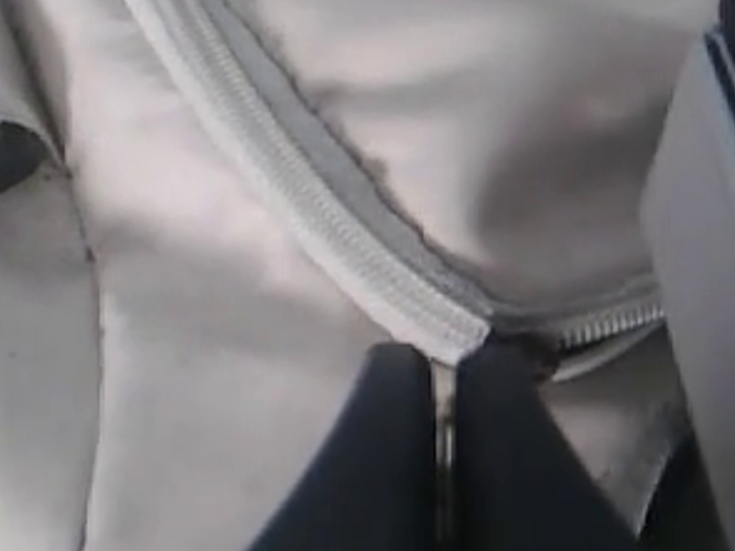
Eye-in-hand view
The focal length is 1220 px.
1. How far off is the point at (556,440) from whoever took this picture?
98 millimetres
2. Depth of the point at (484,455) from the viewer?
96 millimetres
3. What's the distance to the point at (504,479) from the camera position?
92 millimetres
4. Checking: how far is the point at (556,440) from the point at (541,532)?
14 millimetres
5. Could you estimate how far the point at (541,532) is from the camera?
86 millimetres
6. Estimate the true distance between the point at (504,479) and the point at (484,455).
4 millimetres
